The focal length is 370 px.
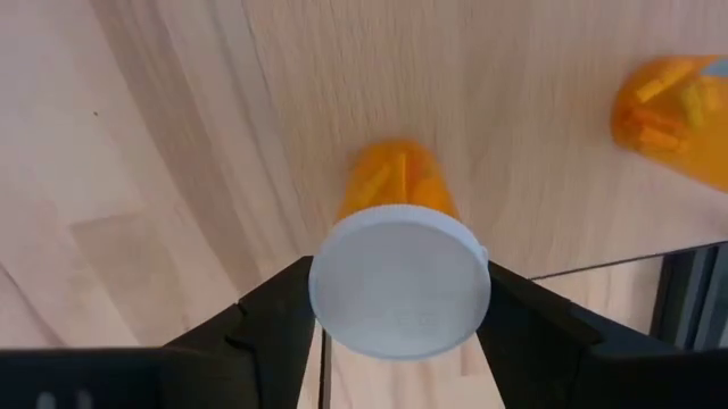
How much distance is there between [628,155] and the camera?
154 millimetres

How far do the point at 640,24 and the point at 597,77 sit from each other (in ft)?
0.071

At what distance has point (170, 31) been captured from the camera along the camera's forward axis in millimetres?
164

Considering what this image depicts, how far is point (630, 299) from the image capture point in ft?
0.811

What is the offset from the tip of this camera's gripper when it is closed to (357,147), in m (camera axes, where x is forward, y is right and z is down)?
(0.038, -0.012, -0.042)

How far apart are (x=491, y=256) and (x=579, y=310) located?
0.101m

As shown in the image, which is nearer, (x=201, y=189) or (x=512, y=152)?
(x=512, y=152)

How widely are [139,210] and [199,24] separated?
0.102 metres

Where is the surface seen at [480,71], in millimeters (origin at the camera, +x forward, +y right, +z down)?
(137, 44, -50)

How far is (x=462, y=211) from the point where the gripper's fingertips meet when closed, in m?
0.063

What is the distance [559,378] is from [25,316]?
28.8 centimetres

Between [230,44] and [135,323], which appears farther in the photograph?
[135,323]

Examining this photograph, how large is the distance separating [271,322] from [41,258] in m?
0.215

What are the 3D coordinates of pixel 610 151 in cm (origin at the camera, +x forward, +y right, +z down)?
(15.3, 10.4, -2.3)

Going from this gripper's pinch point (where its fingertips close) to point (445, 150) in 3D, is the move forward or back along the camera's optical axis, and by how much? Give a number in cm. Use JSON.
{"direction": "forward", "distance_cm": 4.0}

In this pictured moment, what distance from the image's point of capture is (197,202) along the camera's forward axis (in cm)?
19.9

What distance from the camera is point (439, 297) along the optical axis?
8.9 centimetres

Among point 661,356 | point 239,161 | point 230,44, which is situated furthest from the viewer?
point 239,161

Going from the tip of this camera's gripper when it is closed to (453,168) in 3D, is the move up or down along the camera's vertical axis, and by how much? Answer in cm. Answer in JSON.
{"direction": "up", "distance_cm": 3.4}

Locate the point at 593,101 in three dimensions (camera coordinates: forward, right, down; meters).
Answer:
(0.144, 0.091, -0.041)

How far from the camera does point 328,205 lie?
0.156 metres

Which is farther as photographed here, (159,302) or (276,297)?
(159,302)

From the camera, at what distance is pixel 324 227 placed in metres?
0.160

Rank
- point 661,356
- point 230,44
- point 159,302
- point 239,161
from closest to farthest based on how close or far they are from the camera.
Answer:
point 661,356
point 230,44
point 239,161
point 159,302

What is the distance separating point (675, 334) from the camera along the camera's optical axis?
9.71 inches

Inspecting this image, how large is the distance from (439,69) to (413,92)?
0.040 feet

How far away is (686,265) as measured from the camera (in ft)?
0.735
